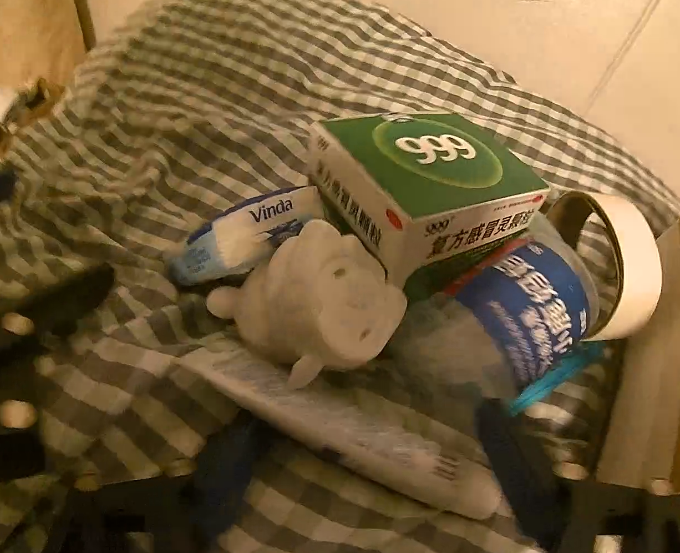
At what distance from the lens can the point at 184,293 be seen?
15.1 centimetres

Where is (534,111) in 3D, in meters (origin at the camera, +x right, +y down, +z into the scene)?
(0.152, -0.139, 0.223)

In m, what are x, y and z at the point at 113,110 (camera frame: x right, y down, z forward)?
(-0.197, -0.145, 0.221)

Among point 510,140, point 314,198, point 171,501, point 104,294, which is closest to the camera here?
point 171,501

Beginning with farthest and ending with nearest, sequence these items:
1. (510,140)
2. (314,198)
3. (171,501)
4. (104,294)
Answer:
(510,140) > (314,198) > (104,294) > (171,501)

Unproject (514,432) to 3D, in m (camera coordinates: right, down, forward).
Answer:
(0.047, 0.042, 0.077)

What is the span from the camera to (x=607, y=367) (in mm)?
143

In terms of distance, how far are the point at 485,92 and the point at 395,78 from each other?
7.3 cm

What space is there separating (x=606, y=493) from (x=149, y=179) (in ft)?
0.846

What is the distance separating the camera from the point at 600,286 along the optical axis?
0.548 feet

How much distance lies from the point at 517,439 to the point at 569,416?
0.310 ft

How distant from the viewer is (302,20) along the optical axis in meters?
0.245

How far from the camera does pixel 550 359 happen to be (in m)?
0.119

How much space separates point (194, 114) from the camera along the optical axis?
22.7 cm

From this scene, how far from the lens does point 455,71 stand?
0.236m

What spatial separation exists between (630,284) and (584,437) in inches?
3.19

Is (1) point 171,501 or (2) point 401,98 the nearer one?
(1) point 171,501

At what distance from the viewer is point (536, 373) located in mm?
118

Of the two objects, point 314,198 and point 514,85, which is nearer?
point 314,198

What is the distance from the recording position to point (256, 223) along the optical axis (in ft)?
0.440

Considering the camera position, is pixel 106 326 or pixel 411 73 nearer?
pixel 106 326

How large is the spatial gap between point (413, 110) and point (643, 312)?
0.200m

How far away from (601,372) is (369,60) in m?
0.282
